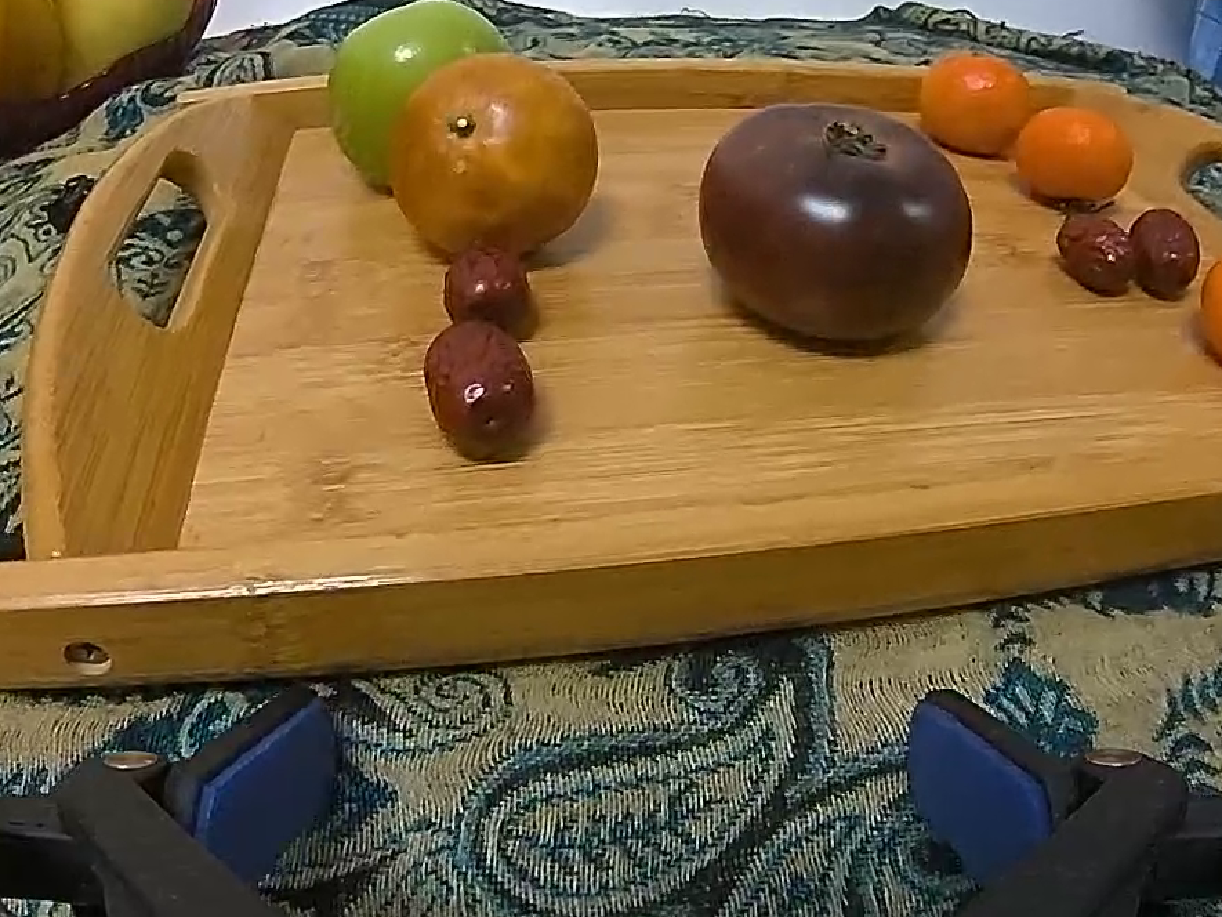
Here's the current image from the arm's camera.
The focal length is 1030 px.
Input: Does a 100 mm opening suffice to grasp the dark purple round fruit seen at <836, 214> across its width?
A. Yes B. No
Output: A.
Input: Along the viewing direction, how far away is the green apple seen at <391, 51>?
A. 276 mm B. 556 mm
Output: A.
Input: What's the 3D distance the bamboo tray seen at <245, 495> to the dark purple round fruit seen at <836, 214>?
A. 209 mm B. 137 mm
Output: B.
